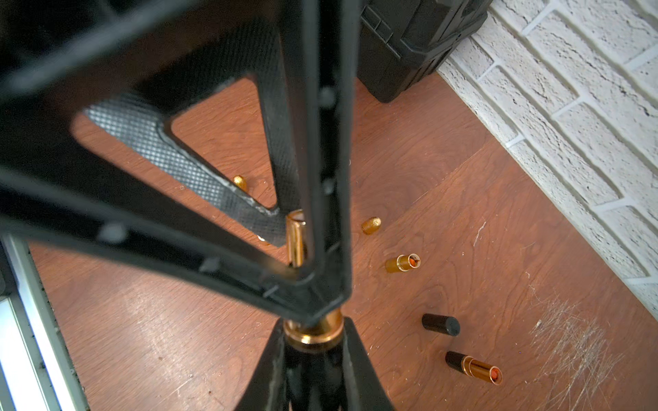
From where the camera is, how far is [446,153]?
0.425 metres

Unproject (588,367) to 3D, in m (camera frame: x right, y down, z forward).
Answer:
(0.399, 0.228, 0.342)

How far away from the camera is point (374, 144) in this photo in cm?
40.1

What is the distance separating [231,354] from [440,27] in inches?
18.41

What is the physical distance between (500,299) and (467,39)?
17.75 inches

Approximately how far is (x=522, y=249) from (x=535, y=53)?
1.009 ft

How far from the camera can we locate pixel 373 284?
32.3cm

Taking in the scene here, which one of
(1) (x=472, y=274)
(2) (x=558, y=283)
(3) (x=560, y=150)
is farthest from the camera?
(3) (x=560, y=150)

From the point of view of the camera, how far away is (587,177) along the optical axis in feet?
1.333

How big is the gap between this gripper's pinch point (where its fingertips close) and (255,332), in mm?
219

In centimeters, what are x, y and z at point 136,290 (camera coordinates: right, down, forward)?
(-21.3, 9.6, 26.8)

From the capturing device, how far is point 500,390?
311 millimetres

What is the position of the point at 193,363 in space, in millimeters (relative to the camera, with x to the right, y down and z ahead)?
(-140, 167, 257)

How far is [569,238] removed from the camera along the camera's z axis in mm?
413

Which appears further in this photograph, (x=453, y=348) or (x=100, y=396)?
(x=453, y=348)

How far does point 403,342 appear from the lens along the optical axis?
30.7cm

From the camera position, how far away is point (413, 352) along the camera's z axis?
0.305 metres

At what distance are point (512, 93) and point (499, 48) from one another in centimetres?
8.1

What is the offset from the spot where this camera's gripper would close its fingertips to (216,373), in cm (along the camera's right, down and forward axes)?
(-11.6, 12.7, 16.3)

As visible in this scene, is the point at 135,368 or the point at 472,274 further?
the point at 472,274

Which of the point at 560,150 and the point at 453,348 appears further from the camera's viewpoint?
the point at 560,150

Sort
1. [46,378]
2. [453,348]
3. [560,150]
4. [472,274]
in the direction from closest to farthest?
[46,378], [453,348], [472,274], [560,150]

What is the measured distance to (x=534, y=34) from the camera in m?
0.377

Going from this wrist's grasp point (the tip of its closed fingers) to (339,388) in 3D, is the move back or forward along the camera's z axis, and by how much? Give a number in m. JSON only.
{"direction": "back", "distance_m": 0.024}

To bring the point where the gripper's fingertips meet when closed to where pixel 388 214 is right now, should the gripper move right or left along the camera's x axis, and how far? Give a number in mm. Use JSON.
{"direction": "right", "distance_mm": 107}

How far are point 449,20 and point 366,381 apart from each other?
1.329 feet

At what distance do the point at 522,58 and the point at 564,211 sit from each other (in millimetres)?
288
